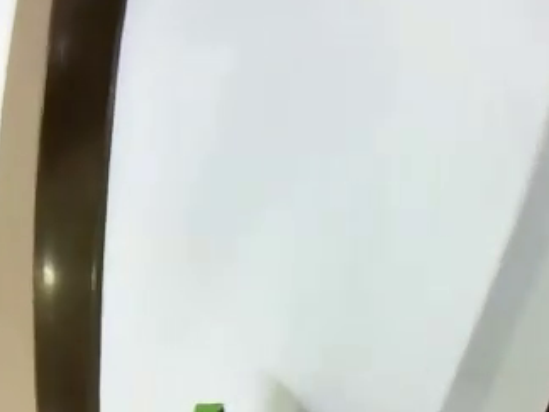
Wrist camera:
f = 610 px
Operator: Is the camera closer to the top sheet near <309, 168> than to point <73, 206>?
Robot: yes
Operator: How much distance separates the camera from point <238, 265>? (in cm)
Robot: around 23.6cm
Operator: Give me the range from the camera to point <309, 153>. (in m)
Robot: around 0.209m
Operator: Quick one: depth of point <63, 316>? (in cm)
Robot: around 30.1cm
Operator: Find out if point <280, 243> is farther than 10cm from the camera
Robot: yes
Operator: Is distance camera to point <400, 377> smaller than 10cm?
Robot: no
